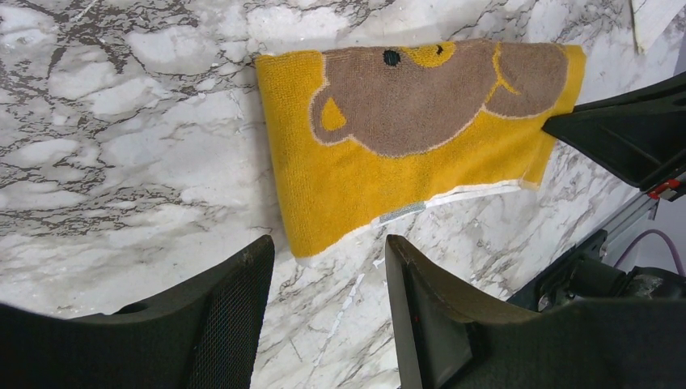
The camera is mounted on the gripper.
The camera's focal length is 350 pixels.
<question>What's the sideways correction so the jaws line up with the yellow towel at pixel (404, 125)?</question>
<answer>0.049 m to the right.</answer>
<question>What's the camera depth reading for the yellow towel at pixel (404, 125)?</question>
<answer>About 0.246 m.</answer>
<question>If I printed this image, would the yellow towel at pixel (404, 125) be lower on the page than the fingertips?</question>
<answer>No.</answer>
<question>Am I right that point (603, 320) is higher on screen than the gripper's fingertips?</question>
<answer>No.</answer>
